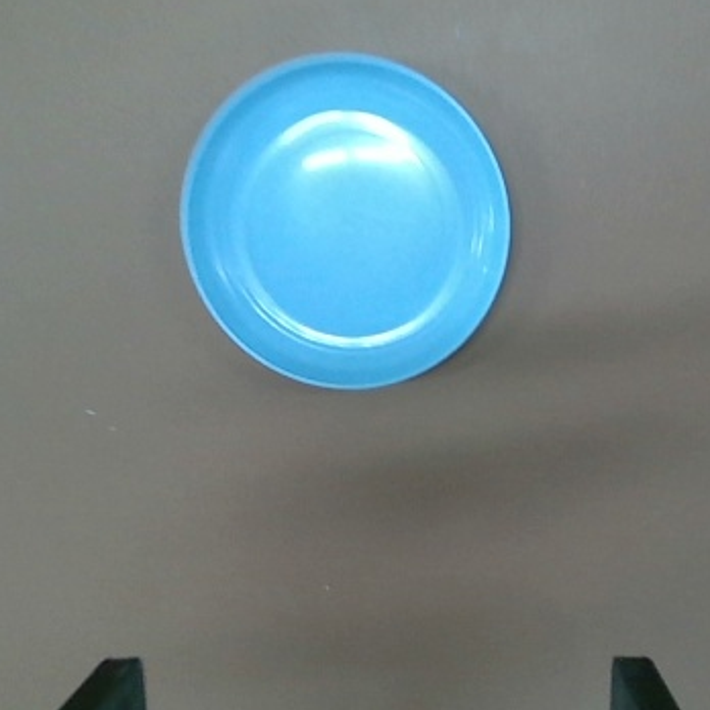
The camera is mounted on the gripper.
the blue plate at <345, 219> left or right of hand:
left
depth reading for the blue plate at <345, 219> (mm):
490
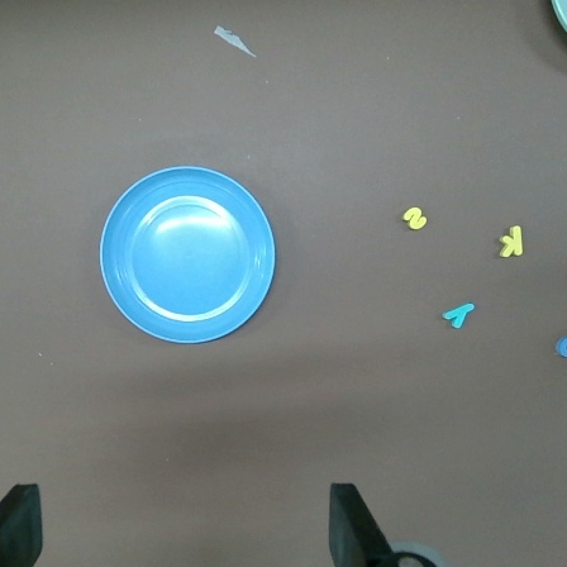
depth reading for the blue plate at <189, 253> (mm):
568
